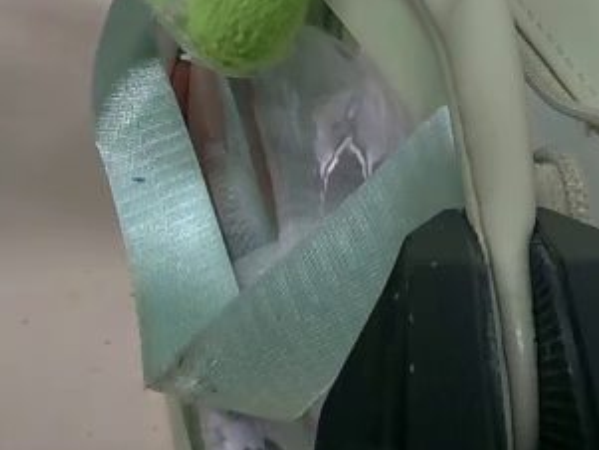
i need the depth for the surface at (550, 162) 10.2 centimetres.
The surface at (548, 210) — depth? I'd say 9.1 centimetres.
Compute the depth of the surface at (456, 275) in camera coordinates. About 7.5 centimetres from the camera.
What is the depth value of the surface at (194, 299)? That's 16.1 centimetres.
Which one's further back, the surface at (255, 48) or the surface at (516, 204)? The farther one is the surface at (255, 48).
Camera-to-surface at (414, 245) range? Roughly 8.1 centimetres from the viewpoint.
Measure the surface at (548, 210) to the surface at (550, 162), straight line. Close to 1.4 centimetres.
